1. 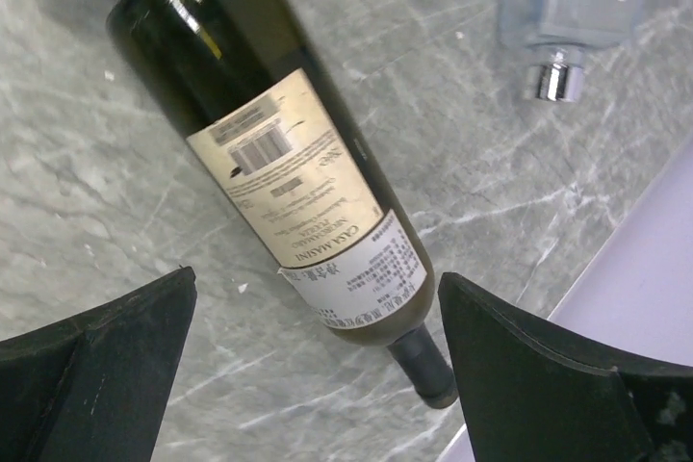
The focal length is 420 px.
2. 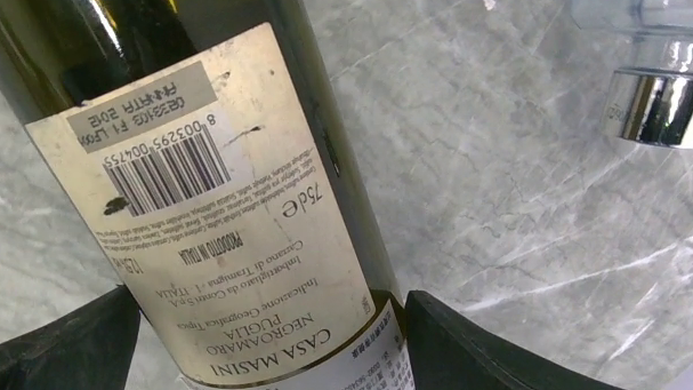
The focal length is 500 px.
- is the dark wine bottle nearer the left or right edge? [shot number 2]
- Left.
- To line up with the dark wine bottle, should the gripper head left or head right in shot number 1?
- Left.
